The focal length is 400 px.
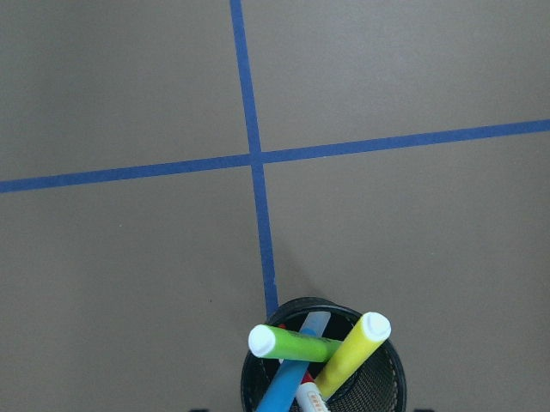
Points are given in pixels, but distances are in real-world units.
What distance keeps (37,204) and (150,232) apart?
0.330 feet

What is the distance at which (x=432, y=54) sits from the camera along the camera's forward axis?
347mm

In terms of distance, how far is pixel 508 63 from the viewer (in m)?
0.34

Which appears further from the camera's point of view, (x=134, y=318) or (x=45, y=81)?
(x=45, y=81)

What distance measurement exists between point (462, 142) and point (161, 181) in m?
0.26

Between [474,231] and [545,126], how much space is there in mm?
111

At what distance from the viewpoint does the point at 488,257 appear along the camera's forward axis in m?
0.32

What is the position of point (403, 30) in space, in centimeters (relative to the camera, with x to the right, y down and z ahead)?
(11.3, -15.4, 35.1)

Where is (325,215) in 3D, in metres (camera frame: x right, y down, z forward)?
(0.041, 0.009, 0.329)

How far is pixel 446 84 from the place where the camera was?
1.124 ft

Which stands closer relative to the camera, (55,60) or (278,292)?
(278,292)

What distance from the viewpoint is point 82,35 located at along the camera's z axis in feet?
1.17

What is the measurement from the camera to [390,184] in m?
0.33

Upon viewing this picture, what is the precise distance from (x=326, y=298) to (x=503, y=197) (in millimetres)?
169

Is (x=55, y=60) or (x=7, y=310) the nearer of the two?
(x=7, y=310)

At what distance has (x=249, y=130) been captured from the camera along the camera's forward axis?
341 mm

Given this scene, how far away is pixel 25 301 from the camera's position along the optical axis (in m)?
0.32

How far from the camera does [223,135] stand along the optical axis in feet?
1.12

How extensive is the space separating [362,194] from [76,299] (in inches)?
9.85

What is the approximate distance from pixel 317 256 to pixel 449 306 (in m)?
0.11

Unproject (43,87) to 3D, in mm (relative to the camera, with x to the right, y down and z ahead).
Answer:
(-205, -104, 350)
